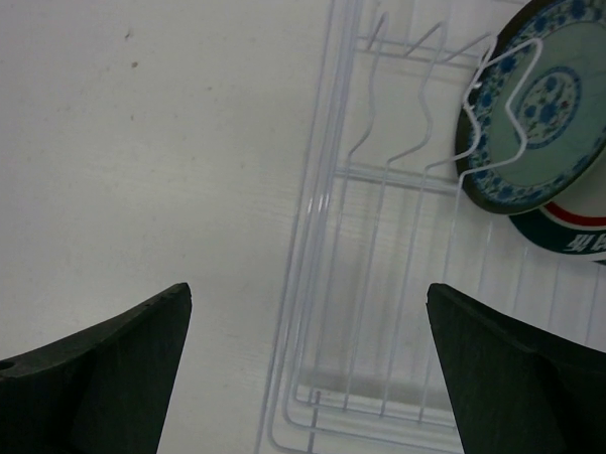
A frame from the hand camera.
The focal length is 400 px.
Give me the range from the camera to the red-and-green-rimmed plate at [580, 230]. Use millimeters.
231 millimeters, roughly.
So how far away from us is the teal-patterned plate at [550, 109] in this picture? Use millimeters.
Looks like 249 millimeters.
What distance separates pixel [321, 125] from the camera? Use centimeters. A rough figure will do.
Maybe 34 centimeters.
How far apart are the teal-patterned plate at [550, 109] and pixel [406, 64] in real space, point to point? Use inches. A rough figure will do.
Roughly 5 inches.
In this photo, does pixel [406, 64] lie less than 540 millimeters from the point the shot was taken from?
yes
